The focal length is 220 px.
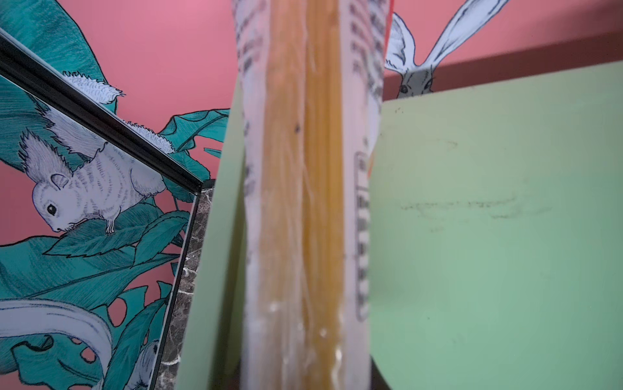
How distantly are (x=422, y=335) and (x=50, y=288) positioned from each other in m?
0.49

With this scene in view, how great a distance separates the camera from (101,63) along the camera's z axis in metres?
0.32

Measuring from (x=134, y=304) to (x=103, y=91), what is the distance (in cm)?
38.0

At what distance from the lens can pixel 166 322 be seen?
0.50 meters

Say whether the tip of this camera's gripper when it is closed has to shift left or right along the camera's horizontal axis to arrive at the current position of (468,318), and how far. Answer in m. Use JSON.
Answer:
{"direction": "right", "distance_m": 0.093}

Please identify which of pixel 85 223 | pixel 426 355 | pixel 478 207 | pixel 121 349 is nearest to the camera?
pixel 426 355

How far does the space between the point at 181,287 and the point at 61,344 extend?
0.585 feet

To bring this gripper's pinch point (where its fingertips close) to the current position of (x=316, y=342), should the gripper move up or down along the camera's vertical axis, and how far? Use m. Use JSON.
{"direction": "up", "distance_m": 0.018}

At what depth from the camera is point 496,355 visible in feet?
0.38

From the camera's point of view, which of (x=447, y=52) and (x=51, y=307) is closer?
(x=447, y=52)

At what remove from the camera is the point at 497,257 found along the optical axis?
0.432ft

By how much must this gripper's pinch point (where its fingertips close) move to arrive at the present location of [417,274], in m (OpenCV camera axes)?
(0.072, 0.000, 0.045)

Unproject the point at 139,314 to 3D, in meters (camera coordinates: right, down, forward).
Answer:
(-0.343, 0.245, 0.453)

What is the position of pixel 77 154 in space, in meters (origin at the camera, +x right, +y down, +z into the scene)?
(-0.388, -0.054, 0.372)

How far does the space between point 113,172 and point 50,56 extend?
0.612 feet

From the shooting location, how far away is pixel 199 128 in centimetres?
43.2

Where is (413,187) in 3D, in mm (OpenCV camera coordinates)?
(80, -1, 161)

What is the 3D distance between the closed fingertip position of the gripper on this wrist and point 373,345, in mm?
66

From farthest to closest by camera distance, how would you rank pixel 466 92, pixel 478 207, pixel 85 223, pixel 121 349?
pixel 121 349
pixel 85 223
pixel 466 92
pixel 478 207

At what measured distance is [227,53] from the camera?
0.30 metres

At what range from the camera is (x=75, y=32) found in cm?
28.1

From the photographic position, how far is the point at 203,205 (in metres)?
0.56

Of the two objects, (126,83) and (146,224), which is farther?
(146,224)

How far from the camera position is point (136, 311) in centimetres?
44.8

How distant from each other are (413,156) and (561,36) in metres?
0.30

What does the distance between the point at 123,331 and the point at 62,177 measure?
284 millimetres

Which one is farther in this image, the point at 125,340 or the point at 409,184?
the point at 125,340
